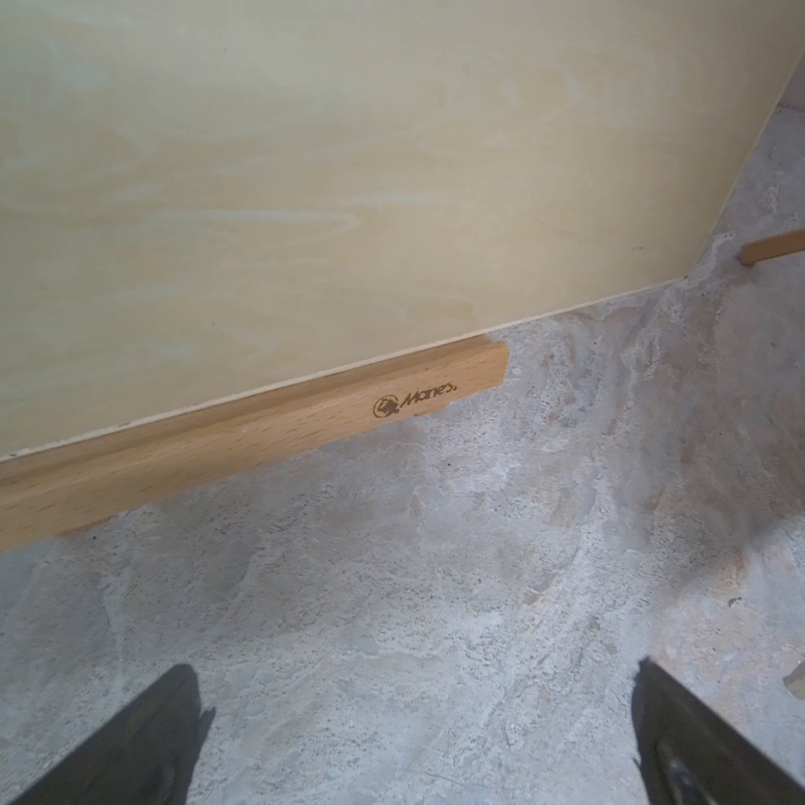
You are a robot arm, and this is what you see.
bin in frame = no
